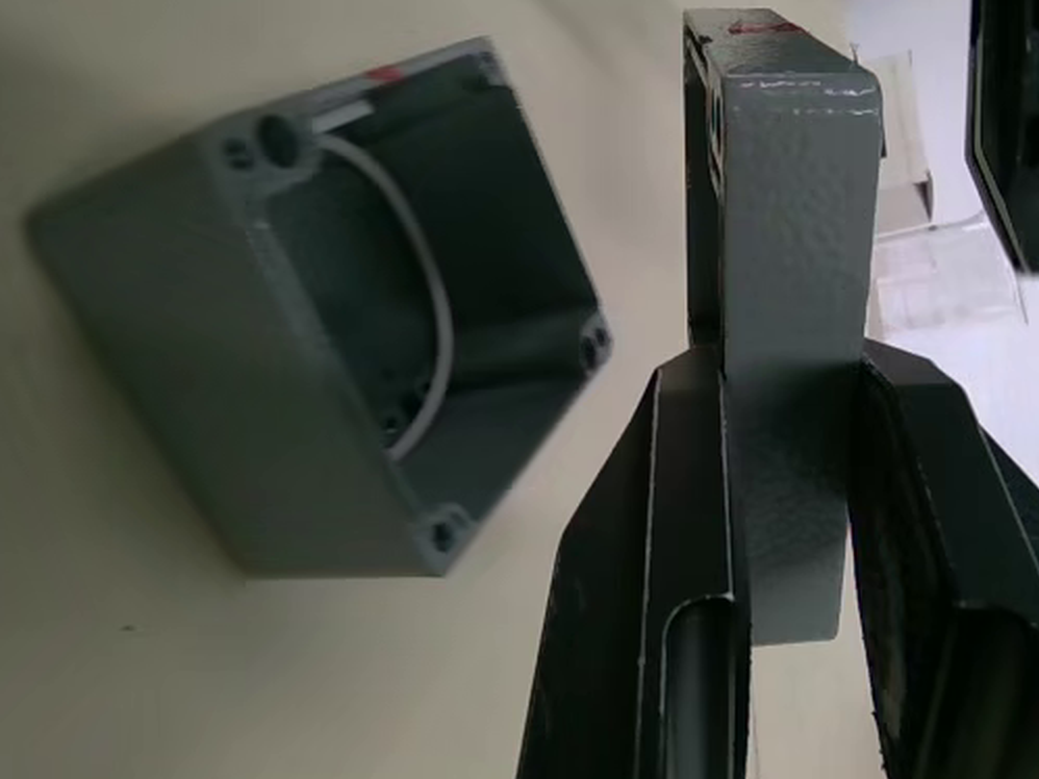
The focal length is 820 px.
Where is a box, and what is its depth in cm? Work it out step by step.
Location: (334, 357)
Edge pixels: (246, 111), (449, 568)
Size in pixels = √((449 - 246)² + (568 - 111)²) = 500 px
Physical size ≈ 6.9 cm
Distance from the camera = focal length × physical size / size in pixels = 820 × 6.9 / 500 = 11.3 cm
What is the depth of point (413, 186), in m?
0.18
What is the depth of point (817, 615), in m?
0.10
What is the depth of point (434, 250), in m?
0.18
